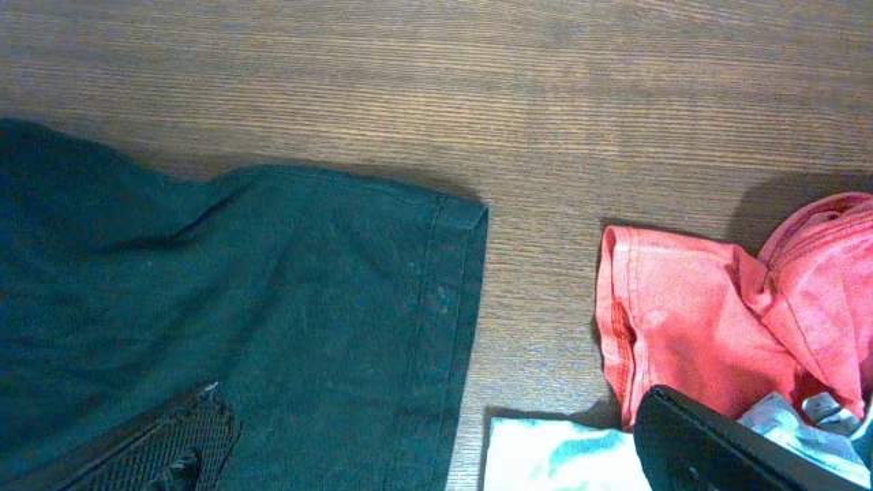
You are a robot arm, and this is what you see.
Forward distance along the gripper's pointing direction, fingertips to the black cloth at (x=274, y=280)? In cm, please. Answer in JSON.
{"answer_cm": 14.5}

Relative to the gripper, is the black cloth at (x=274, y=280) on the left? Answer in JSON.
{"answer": true}

